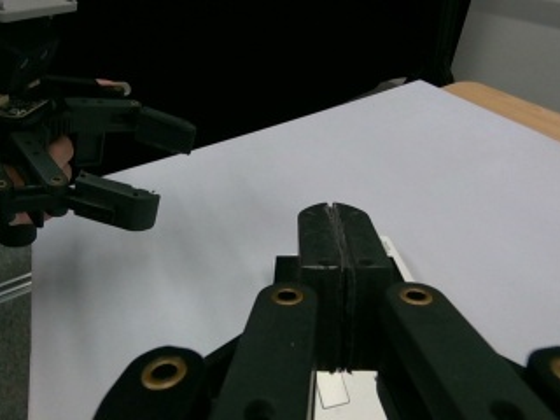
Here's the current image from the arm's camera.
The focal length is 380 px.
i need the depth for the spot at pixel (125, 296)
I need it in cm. 28.3
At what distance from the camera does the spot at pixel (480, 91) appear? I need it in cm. 52.4
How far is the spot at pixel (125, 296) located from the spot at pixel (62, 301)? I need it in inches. 1.9
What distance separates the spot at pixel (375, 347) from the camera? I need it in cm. 7.7
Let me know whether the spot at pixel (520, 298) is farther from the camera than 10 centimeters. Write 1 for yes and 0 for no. 1
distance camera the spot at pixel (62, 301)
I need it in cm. 28.6
